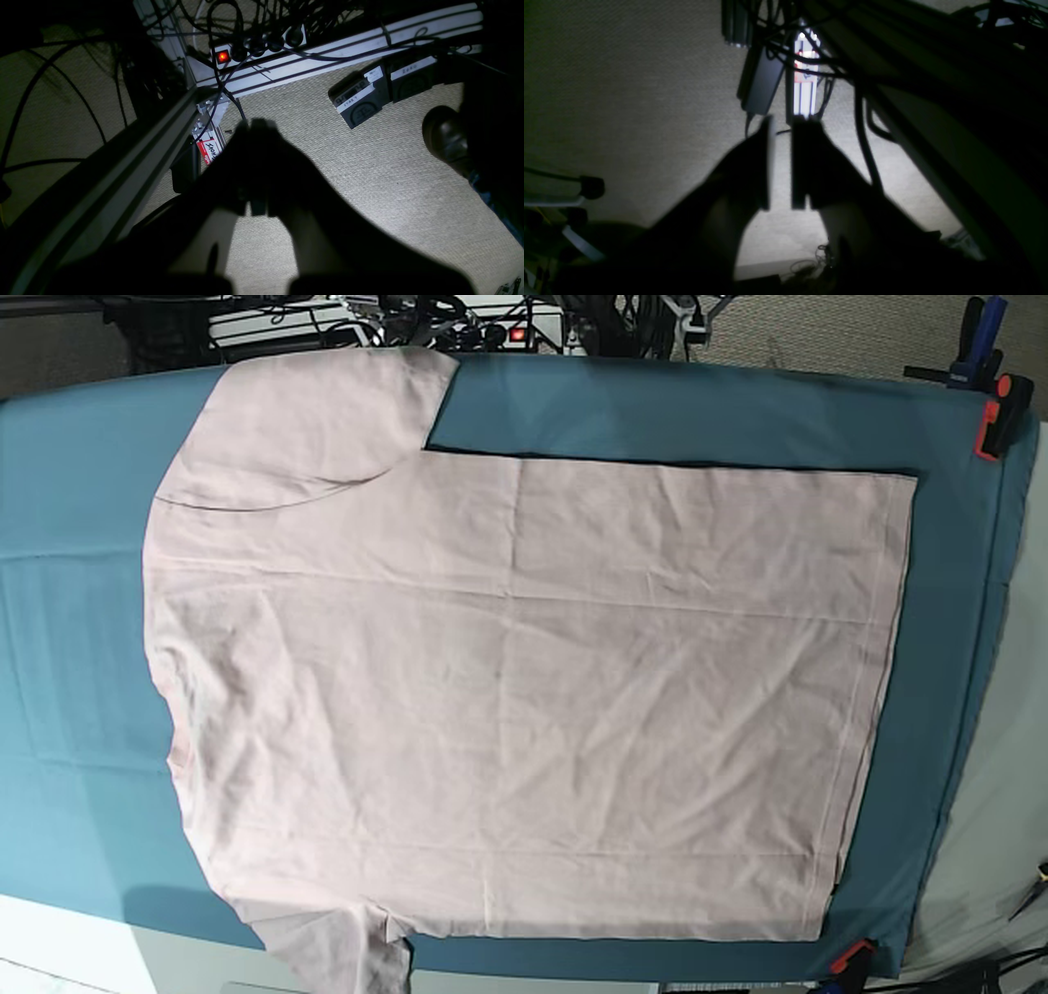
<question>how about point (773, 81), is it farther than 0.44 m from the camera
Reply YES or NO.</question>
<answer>YES</answer>
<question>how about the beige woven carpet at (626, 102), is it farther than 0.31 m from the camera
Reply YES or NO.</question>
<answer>YES</answer>
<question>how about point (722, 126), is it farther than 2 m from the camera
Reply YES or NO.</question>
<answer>NO</answer>
